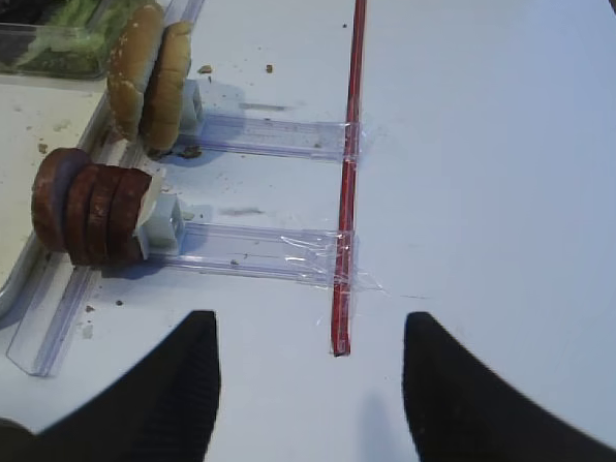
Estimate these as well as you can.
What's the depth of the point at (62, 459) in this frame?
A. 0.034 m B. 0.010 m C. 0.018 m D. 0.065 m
D
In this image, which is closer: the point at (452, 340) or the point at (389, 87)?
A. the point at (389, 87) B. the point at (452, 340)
B
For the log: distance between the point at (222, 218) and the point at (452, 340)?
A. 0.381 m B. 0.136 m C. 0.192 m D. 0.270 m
D
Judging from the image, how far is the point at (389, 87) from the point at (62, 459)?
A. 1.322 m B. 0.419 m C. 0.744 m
B
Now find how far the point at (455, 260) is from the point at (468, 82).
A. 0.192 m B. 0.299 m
A
